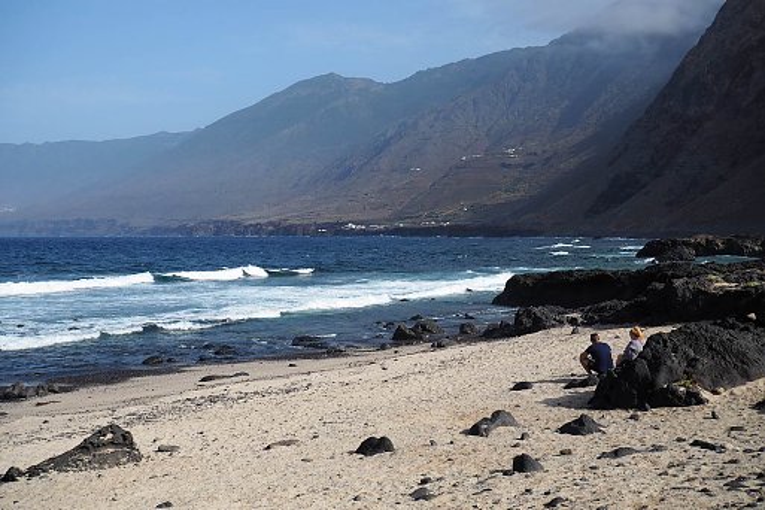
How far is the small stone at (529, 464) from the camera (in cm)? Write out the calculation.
Edge pixels: (511, 467), (543, 467)
Physical size ≈ 34.7 cm
Apparent size = 543 − 511 = 32 px
Focal length ≈ 870 px
Depth = focal length × physical size ÷ apparent size = 870 × 34.7 ÷ 32 = 943.4 cm
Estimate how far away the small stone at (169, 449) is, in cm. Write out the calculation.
Edge pixels: (157, 448), (179, 449)
Physical size ≈ 33.0 cm
Apparent size = √((179 − 157)² + (449 − 448)²) = 22 px
Depth = focal length × physical size ÷ apparent size = 870 × 33.0 ÷ 22 = 1305.0 cm
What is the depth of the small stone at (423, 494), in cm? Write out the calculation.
Edge pixels: (409, 494), (435, 494)
Physical size ≈ 26.8 cm
Apparent size = 435 − 409 = 26 px
Depth = focal length × physical size ÷ apparent size = 870 × 26.8 ÷ 26 = 896.8 cm
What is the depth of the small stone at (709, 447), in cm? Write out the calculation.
Edge pixels: (690, 442), (725, 450)
Physical size ≈ 40.2 cm
Apparent size = √((725 − 690)² + (450 − 442)²) = 36 px
Depth = focal length × physical size ÷ apparent size = 870 × 40.2 ÷ 36 = 971.5 cm
